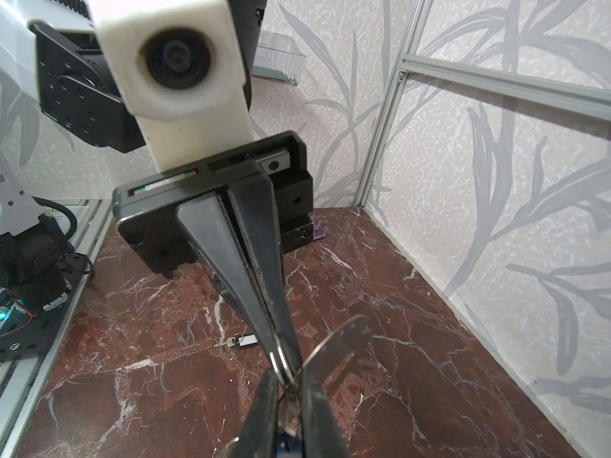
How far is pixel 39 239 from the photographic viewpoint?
13.29 inches

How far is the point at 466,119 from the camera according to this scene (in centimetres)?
57.4

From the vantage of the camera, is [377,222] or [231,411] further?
[377,222]

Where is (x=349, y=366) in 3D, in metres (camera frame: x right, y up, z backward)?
(0.070, -0.211, -0.428)

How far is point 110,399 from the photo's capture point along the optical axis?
1.057ft

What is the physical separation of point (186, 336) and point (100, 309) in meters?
0.158

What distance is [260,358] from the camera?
15.97 inches

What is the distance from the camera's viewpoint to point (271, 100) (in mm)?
667

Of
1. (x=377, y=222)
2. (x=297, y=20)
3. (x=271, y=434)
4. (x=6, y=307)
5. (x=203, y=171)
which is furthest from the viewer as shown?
(x=377, y=222)

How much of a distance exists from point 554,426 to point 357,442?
1.081ft

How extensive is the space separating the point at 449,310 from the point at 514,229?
19.0 centimetres

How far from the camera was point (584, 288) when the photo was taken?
0.419 metres

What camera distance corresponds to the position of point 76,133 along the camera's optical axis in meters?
0.179

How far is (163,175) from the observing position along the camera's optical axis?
12.4 centimetres

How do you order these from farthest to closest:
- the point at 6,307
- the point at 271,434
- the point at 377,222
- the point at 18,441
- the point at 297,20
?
1. the point at 377,222
2. the point at 297,20
3. the point at 6,307
4. the point at 18,441
5. the point at 271,434

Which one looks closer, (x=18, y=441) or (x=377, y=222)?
(x=18, y=441)

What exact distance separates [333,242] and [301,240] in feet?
1.704

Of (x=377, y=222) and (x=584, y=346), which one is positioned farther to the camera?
(x=377, y=222)

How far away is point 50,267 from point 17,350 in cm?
11.1

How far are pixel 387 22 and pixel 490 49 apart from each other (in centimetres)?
25.2

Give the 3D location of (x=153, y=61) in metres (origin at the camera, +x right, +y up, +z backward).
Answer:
(-0.044, 0.045, -0.072)

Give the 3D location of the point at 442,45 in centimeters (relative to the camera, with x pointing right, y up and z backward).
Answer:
(30.5, 38.7, -61.4)

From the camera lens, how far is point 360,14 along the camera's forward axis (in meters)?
0.627
